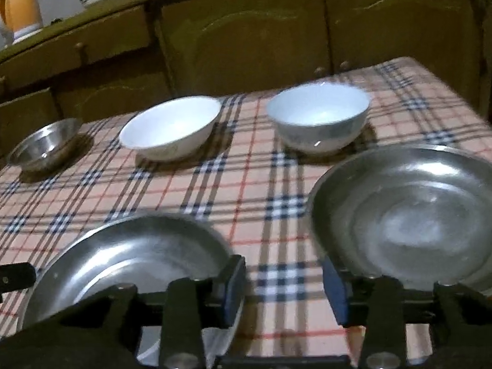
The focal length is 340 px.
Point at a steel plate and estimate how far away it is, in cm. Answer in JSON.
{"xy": [419, 215], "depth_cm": 30.2}
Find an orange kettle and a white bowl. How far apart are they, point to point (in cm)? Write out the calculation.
Orange kettle: pixel (15, 5), depth ≈ 73.8 cm
White bowl: pixel (312, 105), depth ≈ 44.6 cm
Offset across the image ≈ 99.6 cm
Depth offset = 73.8 - 44.6 = 29.2 cm
Distance = √(offset across the image² + depth offset²) = √(99.6² + 29.2²) = 103.8 cm
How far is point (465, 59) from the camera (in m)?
0.681
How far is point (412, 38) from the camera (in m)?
0.668
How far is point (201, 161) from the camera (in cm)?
44.7
